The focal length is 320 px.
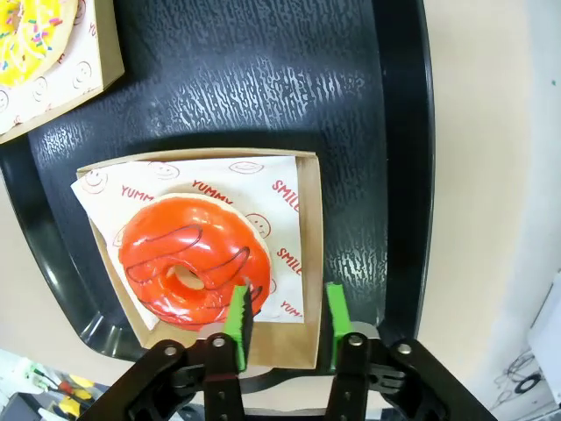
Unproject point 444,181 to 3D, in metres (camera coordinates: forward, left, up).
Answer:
(0.171, -0.098, 0.022)

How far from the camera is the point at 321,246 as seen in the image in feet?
0.538

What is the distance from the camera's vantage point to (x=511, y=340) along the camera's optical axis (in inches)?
52.29

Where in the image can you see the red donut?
(193, 262)

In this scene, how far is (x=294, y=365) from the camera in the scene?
7.71 inches

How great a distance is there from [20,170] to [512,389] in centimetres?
257.5

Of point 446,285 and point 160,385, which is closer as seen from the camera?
point 160,385

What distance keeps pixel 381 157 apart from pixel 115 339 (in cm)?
27.0

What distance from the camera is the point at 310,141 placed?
16.7cm

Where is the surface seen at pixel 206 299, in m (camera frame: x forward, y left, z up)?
(0.172, 0.042, -0.046)

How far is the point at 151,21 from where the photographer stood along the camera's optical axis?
14.4 cm

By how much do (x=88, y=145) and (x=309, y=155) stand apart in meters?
0.147

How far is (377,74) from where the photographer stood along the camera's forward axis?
0.147 m

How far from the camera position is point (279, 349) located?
0.200 metres

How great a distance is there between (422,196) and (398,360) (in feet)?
0.295

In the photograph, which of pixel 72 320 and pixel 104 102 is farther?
pixel 72 320

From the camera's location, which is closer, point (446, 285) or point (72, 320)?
point (446, 285)

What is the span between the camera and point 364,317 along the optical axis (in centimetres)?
21.7
